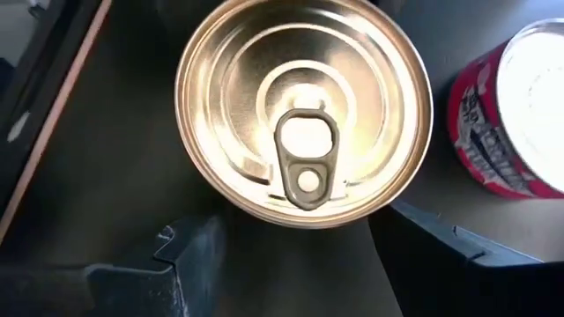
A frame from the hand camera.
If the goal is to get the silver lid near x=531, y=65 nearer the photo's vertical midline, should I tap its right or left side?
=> right
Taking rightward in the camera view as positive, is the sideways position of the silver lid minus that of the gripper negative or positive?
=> positive
